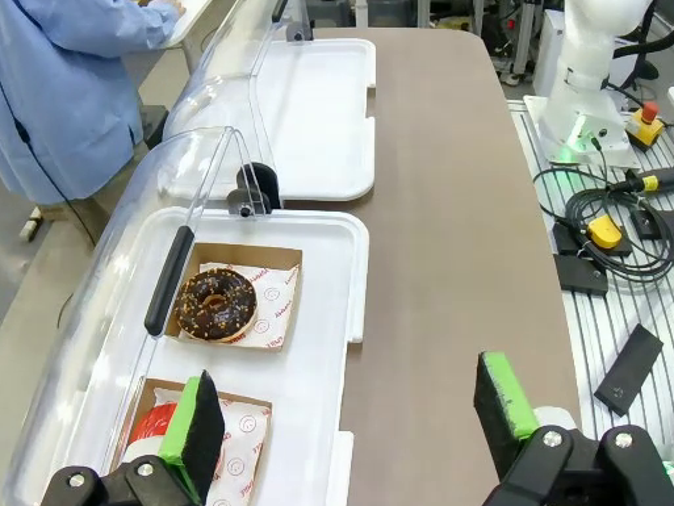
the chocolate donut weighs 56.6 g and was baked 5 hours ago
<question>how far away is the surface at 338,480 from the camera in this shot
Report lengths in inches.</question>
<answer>15.8 inches or so.</answer>
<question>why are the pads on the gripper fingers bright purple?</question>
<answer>they're not purple, they're green and black</answer>
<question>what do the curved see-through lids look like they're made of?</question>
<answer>clear plastic</answer>
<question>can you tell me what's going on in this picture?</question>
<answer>a gripper with green and black pads is over a brown table with white trays under clear lids, one holding a chocolate donut in a cardboard box, while a person in a blue coat stands to the left and a white robot arm sits on the right.</answer>
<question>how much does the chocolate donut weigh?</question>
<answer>the chocolate donut weighs 56.6 g.</answer>
